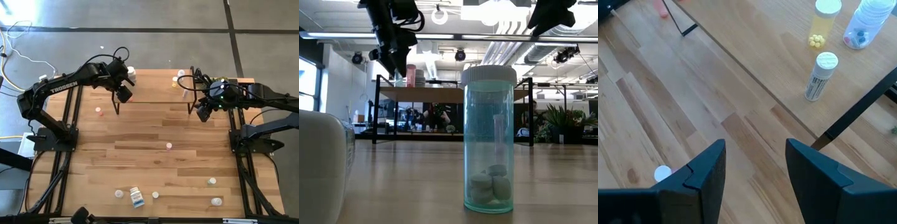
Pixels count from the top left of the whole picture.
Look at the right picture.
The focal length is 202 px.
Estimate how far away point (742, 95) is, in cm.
42.2
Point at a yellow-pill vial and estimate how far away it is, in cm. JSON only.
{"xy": [823, 22], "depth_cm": 22.4}
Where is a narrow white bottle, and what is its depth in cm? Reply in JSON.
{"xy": [819, 77], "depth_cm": 19.0}
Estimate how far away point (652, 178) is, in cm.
38.3
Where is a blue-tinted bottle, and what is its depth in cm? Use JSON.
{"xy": [870, 18], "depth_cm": 21.4}
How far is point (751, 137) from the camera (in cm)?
38.8
